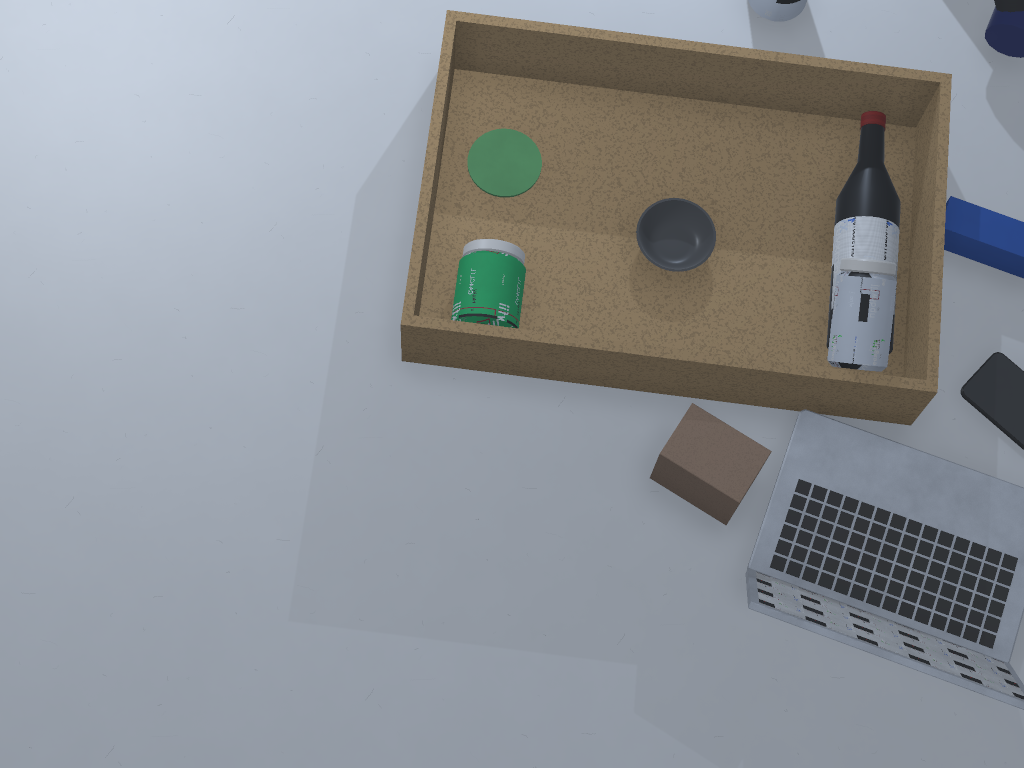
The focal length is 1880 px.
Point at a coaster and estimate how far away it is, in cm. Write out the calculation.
Location: (504, 163)
Endpoints: (467, 163), (541, 163)
Apparent size = 541 - 467 = 74 px
Actual size ≈ 9.0 cm
Distance = focal length * actual size / apparent size = 1880 * 9.0 / 74 = 228.6 cm
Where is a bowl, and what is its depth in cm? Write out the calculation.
Location: (676, 234)
Endpoints: (636, 235), (715, 235)
Apparent size = 715 - 636 = 79 px
Actual size ≈ 9.4 cm
Distance = focal length * actual size / apparent size = 1880 * 9.4 / 79 = 223.7 cm
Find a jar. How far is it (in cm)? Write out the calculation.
Location: (862, 314)
Endpoints: (856, 368), (868, 259)
Apparent size = sqrt((868 - 856)^2 + (368 - 259)^2) = 110 px
Actual size ≈ 12.2 cm
Distance = focal length * actual size / apparent size = 1880 * 12.2 / 110 = 208.5 cm
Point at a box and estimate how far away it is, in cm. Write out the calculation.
Location: (709, 463)
Endpoints: (669, 439), (748, 488)
Apparent size = sqrt((748 - 669)^2 + (488 - 439)^2) = 93 px
Actual size ≈ 10.2 cm
Distance = focal length * actual size / apparent size = 1880 * 10.2 / 93 = 206.2 cm
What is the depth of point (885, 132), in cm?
232.1
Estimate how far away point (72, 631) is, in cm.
207.7
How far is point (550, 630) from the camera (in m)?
2.101
